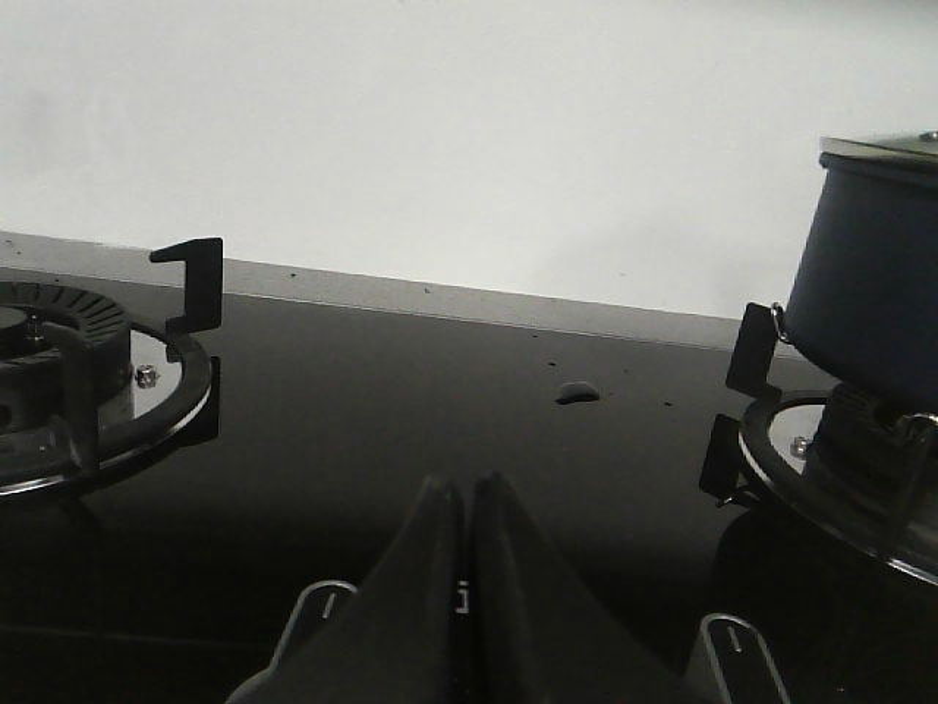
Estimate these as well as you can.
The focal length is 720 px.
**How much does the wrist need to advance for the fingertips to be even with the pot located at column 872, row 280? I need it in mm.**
170 mm.

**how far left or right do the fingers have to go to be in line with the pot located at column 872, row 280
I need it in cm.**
Right 15.8 cm.

